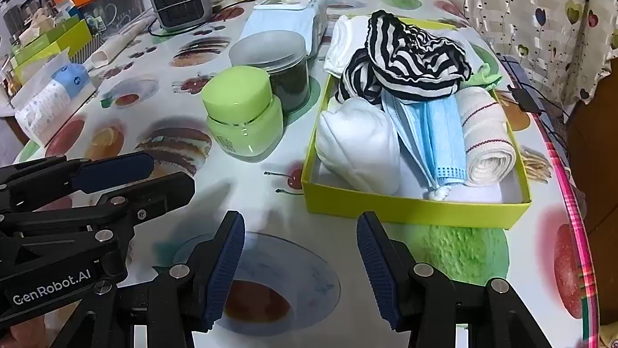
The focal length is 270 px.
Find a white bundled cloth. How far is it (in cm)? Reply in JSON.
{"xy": [359, 139], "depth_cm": 15.1}
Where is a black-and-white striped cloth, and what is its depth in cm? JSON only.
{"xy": [414, 60], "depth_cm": 17.0}
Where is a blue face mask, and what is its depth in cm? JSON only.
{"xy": [437, 136], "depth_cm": 15.8}
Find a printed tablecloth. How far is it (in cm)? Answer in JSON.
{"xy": [264, 201], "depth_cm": 19.2}
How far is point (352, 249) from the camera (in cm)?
16.0
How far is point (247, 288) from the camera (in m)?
0.15
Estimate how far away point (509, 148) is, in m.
0.14
